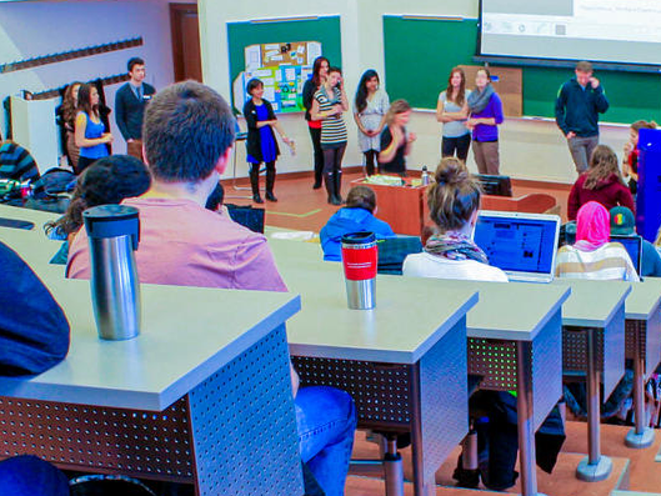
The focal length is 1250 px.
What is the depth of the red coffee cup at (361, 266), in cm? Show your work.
Edge pixels: (359, 232), (359, 310)
Real size: about 18.9 cm
Size in pixels = 310 - 232 = 78 px
Depth = focal length * real size / size in pixels = 1250 * 18.9 / 78 = 302.9 cm
